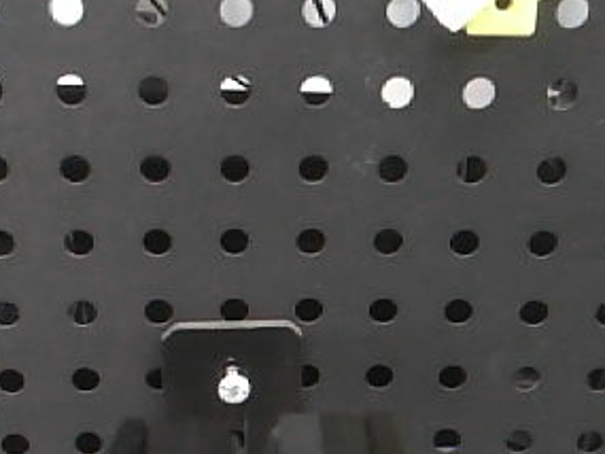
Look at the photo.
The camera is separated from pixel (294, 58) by 8 inches.
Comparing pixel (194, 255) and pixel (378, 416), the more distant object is pixel (194, 255).
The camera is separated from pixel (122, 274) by 8 inches.
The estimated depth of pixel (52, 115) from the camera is 8 inches.
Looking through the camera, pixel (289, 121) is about 8 inches away.
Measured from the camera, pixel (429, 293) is 8 inches away.
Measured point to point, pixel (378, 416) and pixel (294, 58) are 4 inches apart.
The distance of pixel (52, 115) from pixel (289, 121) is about 2 inches.
